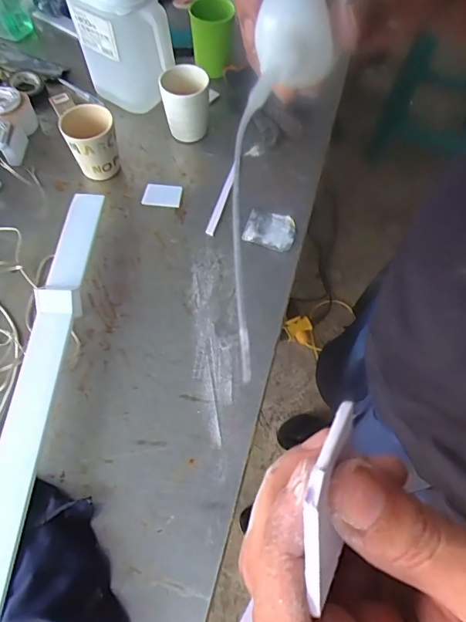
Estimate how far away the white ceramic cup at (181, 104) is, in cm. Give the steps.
Edge pixels: (184, 64), (184, 143)
True size: about 12.4 cm
Apparent size = 143 - 64 = 79 px
Focal length: about 450 px
Depth = focal length * true size / apparent size = 450 * 12.4 / 79 = 70.6 cm
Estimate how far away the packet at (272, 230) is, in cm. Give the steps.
Edge pixels: (246, 223), (295, 237)
True size: about 7.4 cm
Apparent size = sqrt((295 - 246)^2 + (237 - 223)^2) = 51 px
Depth = focal length * true size / apparent size = 450 * 7.4 / 51 = 65.3 cm
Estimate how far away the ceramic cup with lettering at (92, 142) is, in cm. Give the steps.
Edge pixels: (76, 105), (115, 176)
True size: about 11.8 cm
Apparent size = sqrt((115 - 76)^2 + (176 - 105)^2) = 81 px
Depth = focal length * true size / apparent size = 450 * 11.8 / 81 = 65.6 cm
